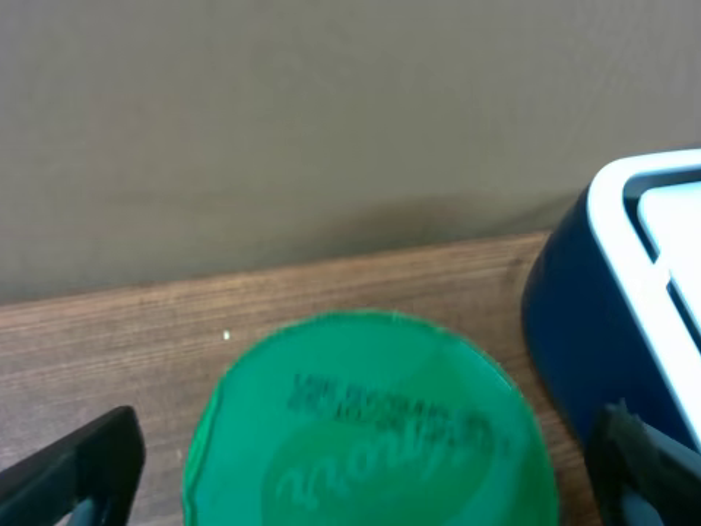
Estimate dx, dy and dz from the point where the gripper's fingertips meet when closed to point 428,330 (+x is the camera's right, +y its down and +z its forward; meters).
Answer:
(0.015, -0.019, 0.007)

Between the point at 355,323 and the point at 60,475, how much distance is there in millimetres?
58

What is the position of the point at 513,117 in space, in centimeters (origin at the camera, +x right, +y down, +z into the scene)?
(7.2, -6.5, 20.8)

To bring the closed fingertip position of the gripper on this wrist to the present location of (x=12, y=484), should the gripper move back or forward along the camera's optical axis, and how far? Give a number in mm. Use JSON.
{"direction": "back", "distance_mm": 29}

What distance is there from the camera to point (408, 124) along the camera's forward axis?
0.644 feet

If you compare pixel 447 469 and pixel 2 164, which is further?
pixel 2 164

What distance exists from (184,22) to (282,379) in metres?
0.119

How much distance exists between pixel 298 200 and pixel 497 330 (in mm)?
106

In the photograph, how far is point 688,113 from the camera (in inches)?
9.18

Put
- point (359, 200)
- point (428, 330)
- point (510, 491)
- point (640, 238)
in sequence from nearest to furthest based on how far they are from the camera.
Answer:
point (510, 491) < point (428, 330) < point (640, 238) < point (359, 200)

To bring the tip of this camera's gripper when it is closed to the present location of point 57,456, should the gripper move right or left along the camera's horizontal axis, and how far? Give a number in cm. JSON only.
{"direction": "left", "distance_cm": 4.7}

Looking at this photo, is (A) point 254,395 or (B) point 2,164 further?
(B) point 2,164

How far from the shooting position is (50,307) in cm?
20.2

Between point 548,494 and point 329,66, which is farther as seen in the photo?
point 329,66

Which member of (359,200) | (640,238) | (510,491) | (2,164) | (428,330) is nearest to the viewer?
(510,491)

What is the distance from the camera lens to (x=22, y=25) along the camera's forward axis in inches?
5.48

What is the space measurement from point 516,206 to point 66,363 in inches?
8.67

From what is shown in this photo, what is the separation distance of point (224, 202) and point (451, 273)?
11.3cm

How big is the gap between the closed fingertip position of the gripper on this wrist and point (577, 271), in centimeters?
8.9

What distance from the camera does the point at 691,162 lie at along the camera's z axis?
150 millimetres

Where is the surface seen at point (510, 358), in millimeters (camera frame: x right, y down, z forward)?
(69, 41, 201)

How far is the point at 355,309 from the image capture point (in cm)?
21.3

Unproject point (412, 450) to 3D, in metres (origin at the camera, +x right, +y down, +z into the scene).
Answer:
(0.011, 0.034, 0.085)

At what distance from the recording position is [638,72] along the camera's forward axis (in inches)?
8.15

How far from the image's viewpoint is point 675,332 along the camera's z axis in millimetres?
123

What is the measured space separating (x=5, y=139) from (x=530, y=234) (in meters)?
0.239

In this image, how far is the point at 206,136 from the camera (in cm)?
17.8
